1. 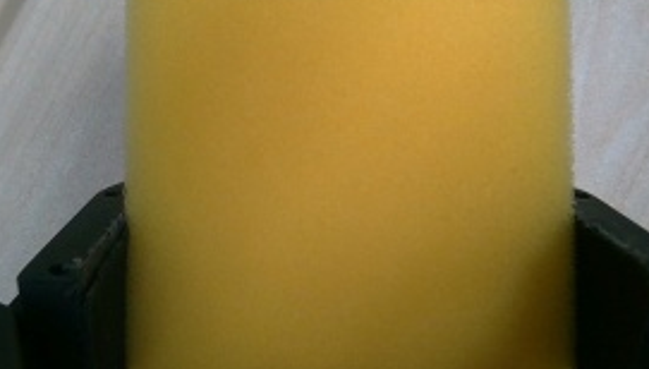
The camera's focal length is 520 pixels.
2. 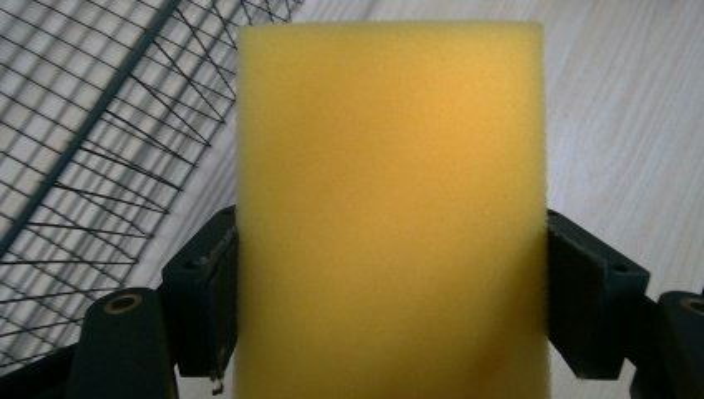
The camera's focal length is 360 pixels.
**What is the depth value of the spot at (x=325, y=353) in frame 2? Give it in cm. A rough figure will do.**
Somewhere near 7 centimetres.

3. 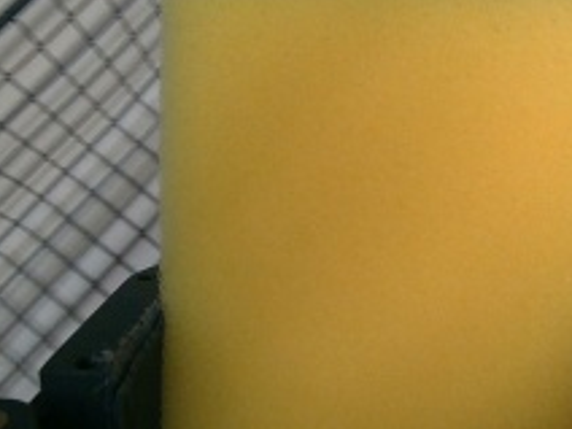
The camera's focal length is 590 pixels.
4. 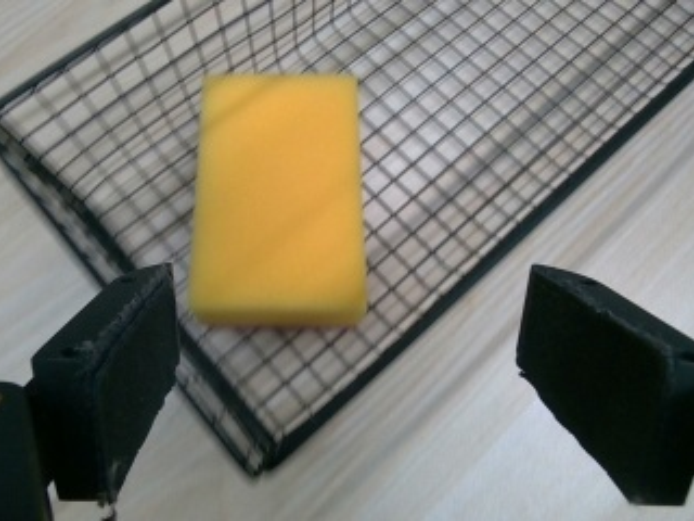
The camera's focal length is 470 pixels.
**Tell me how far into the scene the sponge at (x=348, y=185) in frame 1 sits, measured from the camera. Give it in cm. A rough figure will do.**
Roughly 7 centimetres from the viewpoint.

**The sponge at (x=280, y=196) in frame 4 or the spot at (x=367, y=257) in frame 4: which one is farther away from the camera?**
I'd go with the spot at (x=367, y=257) in frame 4.

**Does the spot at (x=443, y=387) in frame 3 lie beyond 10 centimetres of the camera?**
No.

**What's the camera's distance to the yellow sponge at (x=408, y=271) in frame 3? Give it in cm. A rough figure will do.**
About 7 centimetres.

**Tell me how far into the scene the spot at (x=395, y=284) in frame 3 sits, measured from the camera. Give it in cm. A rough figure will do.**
Roughly 7 centimetres.

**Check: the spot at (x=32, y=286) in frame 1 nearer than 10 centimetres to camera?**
Yes.

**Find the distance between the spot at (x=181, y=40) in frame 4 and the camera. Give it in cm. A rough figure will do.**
Roughly 24 centimetres from the viewpoint.

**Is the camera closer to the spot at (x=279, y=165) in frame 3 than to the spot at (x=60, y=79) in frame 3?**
Yes.

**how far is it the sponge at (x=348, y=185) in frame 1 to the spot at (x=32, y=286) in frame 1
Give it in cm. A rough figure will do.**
4 centimetres or so.

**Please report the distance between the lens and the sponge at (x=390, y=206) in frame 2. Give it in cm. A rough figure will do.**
Its depth is about 7 centimetres.

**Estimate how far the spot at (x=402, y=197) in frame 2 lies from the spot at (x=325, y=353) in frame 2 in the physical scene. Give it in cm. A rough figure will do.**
Around 4 centimetres, point to point.

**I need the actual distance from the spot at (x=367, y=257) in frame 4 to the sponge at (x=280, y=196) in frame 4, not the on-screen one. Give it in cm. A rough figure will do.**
Looks like 5 centimetres.

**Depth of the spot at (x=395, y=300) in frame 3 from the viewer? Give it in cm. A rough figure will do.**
I'd estimate 7 centimetres.

